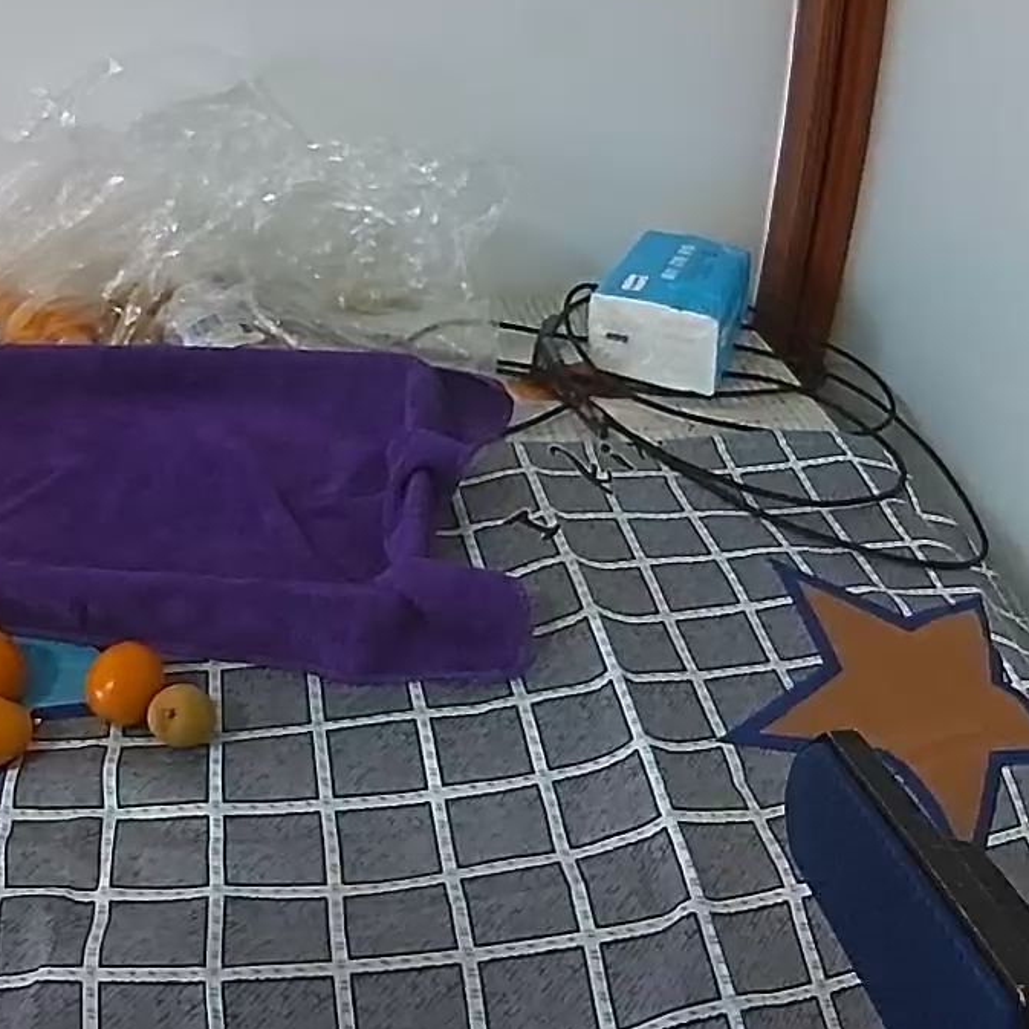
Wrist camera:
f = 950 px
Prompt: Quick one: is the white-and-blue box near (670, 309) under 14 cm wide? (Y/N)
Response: Y.

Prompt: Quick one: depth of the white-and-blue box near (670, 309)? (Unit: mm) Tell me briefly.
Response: The camera sees the white-and-blue box near (670, 309) at a depth of 573 mm.

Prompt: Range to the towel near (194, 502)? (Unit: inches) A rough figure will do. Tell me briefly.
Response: Looking through the camera, the towel near (194, 502) is about 19 in away.

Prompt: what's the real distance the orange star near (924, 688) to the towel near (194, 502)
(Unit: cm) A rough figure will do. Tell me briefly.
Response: Straight-line distance, the orange star near (924, 688) to the towel near (194, 502): 38 cm.

